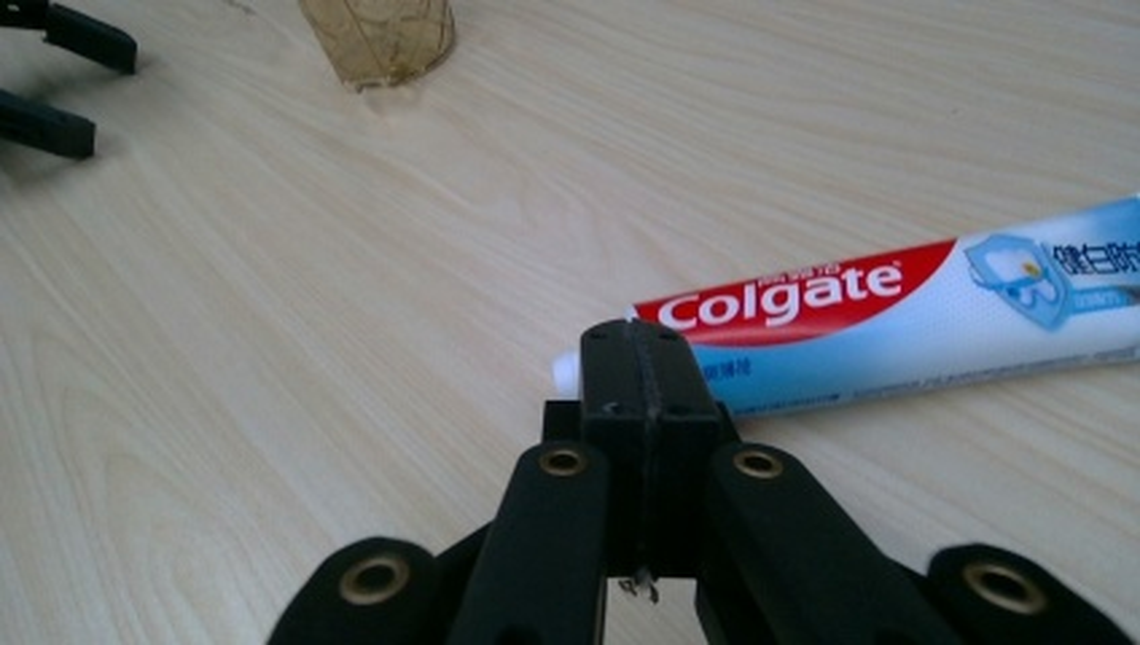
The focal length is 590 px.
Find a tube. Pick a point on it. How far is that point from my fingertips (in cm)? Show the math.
Where the fingertips would meet: pixel (615, 356), depth ≈ 11.2 cm
Tube: pixel (888, 315), depth ≈ 16.0 cm
Ahead = object depth - fingertip depth = 16.0 - 11.2 = 4.8 cm
Right of the fingertips ≈ 7.9 cm
Down from the fingertips ≈ -0.8 cm
Straight-line distance = √(ahead² + right² + down²) = √(4.8² + 7.9² + (-0.8)²) = 9.3 cm
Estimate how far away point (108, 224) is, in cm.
28.1
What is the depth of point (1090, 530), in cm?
15.1
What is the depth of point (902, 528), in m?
0.158
